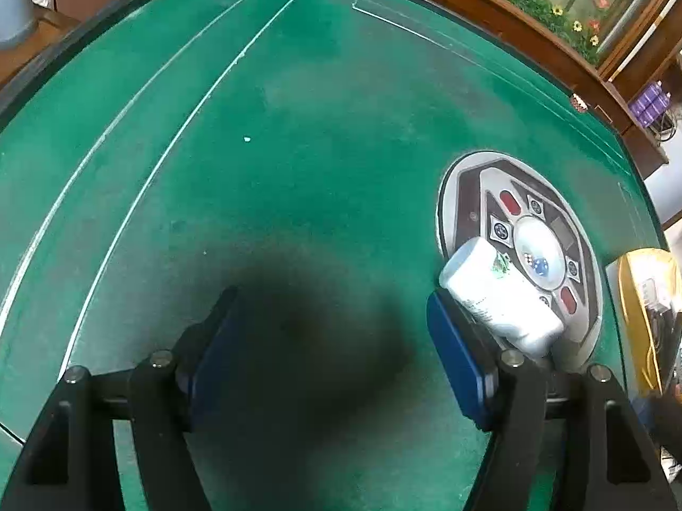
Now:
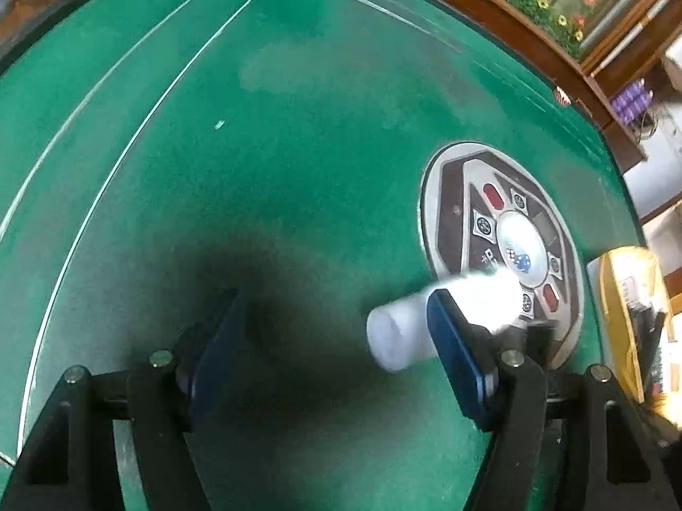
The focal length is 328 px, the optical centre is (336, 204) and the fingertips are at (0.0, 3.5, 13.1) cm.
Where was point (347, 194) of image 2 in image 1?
[366, 205]
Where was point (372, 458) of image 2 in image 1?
[389, 455]
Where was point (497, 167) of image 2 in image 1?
[513, 175]
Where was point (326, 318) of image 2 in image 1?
[344, 323]
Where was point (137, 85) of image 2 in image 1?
[164, 106]
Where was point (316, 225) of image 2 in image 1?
[336, 235]
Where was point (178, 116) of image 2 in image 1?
[203, 135]
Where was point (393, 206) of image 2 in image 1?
[412, 215]
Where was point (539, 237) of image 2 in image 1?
[556, 241]
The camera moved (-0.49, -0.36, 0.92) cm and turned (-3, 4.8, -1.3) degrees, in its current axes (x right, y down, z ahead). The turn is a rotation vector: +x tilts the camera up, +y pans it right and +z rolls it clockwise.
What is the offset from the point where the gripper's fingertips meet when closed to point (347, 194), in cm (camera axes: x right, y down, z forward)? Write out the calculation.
Match in image 1: (366, 205)
Lens distortion: small
With the camera's turn undone = (366, 205) rotated by (3, -4.8, 1.3) degrees = (339, 188)
Shift in x = 339 - 347 = -8 px, too small to triangulate
Depth by eye ≈ 18.0 cm
Right of the camera = (x - centre x) × depth / focal length = (347 - 336) × 18.0 / 328 = 0.6 cm
Down from the camera = (y - centre y) × depth / focal length = (194 - 204) × 18.0 / 328 = -0.5 cm
From the fingertips = (right, down, depth) - fingertips = (0.6, -0.5, 18.0) - (0.0, 3.5, 13.1) = (0.6, -4.0, 4.9) cm
Between the fingers? no
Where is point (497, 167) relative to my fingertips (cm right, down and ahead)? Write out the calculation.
Match in image 1: (513, 175)
Lens distortion: too large to triangulate
Depth by eye ≈ 26.0 cm
Right of the camera ≈ 14.0 cm
Down from the camera ≈ -3.2 cm
From the fingertips = (right, down, depth) - fingertips = (14.0, -3.2, 26.0) - (0.0, 3.5, 13.1) = (14.0, -6.7, 12.9) cm
Between the fingers? no
